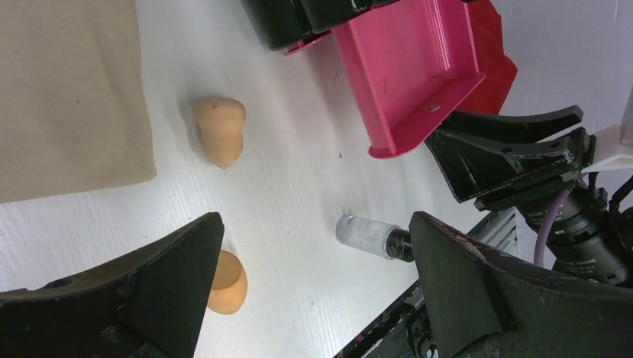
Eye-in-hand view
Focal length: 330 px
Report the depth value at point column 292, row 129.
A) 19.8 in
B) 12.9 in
B) 12.9 in
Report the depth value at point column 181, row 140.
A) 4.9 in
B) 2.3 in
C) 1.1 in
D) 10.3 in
D) 10.3 in
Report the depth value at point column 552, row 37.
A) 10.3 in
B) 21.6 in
B) 21.6 in
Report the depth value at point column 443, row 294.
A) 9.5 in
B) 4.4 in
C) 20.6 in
B) 4.4 in
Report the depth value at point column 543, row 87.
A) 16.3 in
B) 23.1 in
B) 23.1 in
